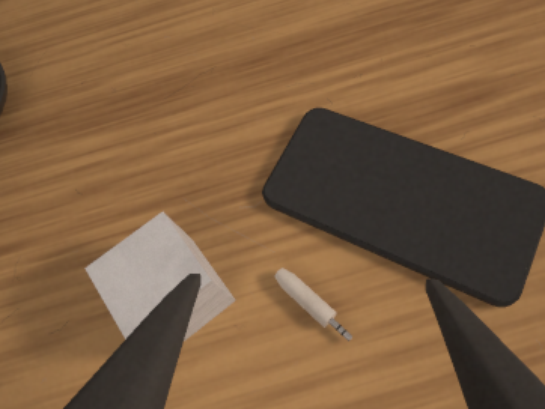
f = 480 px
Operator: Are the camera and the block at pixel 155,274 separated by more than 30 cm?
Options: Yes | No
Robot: No
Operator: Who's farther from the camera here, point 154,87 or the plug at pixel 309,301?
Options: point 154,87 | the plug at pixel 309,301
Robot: point 154,87
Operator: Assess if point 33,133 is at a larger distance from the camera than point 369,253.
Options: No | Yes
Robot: Yes
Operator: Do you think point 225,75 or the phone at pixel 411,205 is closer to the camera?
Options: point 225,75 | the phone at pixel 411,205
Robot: the phone at pixel 411,205
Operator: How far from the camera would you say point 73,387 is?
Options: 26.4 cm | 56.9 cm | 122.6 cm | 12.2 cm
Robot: 26.4 cm
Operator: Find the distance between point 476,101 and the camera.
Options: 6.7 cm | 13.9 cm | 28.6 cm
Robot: 28.6 cm
